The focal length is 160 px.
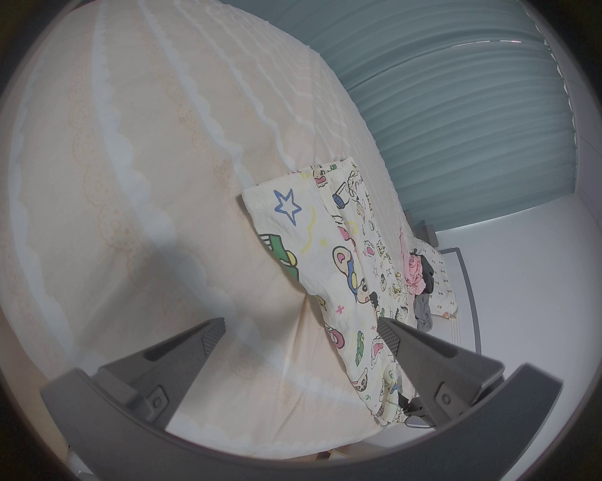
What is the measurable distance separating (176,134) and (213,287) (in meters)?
0.11

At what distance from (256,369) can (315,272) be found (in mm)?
85

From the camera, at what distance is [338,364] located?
161mm

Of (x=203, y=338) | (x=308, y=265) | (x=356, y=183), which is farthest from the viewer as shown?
(x=356, y=183)

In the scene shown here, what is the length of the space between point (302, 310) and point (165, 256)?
113 millimetres

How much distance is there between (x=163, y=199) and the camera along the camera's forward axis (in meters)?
0.08

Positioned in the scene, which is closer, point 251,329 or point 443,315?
point 251,329

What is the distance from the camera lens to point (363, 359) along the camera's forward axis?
193 mm

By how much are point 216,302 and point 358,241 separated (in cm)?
17.7

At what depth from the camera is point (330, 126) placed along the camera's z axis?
323mm

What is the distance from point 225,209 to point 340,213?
13.8 centimetres

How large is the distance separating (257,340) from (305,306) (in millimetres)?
55

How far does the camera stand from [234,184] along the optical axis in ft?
0.38

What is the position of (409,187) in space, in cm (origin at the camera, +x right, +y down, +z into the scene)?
(103.6, -50.9, 133.5)

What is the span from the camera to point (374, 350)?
0.23 metres

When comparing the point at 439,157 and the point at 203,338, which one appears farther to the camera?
the point at 439,157

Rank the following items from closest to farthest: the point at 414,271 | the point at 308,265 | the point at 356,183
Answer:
the point at 308,265
the point at 356,183
the point at 414,271

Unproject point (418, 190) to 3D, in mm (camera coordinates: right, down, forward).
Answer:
(1135, -479, 1314)

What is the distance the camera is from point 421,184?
126.1 cm

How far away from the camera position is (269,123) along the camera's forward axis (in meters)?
0.17

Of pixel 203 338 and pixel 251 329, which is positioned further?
pixel 251 329

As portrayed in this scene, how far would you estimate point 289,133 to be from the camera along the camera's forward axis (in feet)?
0.62

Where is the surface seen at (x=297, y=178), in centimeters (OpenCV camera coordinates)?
(-0.2, -5.0, 12.6)
